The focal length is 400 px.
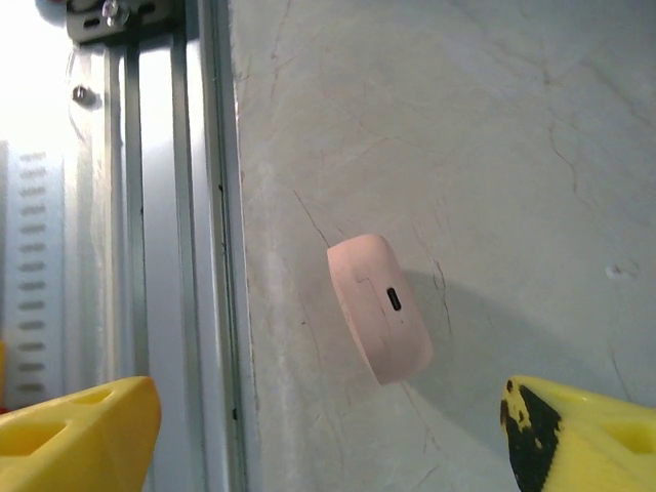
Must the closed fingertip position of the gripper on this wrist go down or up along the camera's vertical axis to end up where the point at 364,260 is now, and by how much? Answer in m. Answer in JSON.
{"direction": "up", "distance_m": 0.030}

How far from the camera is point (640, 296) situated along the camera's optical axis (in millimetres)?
163

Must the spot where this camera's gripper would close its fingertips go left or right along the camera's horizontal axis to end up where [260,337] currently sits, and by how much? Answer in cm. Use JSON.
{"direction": "left", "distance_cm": 3.1}

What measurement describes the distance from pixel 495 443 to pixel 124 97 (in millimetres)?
257

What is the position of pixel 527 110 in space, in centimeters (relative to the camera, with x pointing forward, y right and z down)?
(18.1, 9.3, -6.2)

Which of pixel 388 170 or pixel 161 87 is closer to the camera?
pixel 388 170

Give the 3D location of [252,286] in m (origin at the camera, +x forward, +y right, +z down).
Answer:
(0.198, -0.035, 0.019)

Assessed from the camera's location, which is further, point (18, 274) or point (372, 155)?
point (18, 274)

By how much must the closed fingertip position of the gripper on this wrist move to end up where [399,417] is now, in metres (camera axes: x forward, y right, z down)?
(0.084, 0.032, 0.040)

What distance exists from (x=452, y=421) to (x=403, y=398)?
0.02 meters

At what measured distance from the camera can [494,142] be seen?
182mm

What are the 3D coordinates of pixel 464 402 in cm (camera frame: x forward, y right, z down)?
(17.2, 6.1, 6.6)

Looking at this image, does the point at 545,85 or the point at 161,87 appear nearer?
the point at 545,85

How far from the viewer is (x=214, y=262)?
0.658ft

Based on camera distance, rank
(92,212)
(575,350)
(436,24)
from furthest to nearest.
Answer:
(92,212)
(436,24)
(575,350)

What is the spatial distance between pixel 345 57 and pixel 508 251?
0.403 ft

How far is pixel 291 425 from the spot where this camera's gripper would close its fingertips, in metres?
0.10

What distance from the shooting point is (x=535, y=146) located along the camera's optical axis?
179mm

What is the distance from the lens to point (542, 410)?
7.7 centimetres

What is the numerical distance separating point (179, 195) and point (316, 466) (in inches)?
5.87

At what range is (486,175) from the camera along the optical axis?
0.595ft

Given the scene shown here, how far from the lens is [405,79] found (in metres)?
0.20

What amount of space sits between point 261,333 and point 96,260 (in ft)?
0.33

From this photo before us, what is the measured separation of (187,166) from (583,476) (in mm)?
204

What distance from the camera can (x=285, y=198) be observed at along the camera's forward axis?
0.20 metres

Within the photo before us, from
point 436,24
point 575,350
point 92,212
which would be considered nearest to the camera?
point 575,350

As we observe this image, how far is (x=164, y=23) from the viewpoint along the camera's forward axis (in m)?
0.22
